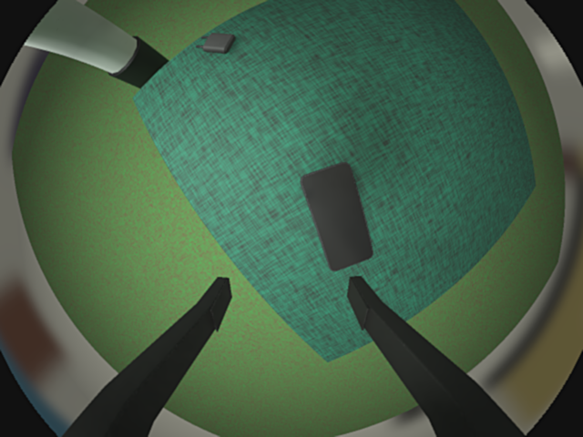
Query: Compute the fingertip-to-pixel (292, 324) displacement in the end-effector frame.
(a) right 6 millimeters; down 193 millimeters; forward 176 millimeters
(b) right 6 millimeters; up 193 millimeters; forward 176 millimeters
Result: a
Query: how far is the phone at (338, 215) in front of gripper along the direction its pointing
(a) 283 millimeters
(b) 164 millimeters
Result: b
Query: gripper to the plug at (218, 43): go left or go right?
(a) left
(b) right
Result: a
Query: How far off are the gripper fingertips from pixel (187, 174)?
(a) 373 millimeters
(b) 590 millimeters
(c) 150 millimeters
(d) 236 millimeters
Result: d
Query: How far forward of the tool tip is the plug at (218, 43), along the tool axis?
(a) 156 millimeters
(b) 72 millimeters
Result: a
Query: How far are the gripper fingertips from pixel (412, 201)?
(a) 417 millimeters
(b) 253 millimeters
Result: b
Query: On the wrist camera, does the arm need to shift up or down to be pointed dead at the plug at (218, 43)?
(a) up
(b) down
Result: a
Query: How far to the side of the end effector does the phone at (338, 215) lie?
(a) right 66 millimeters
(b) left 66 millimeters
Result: a
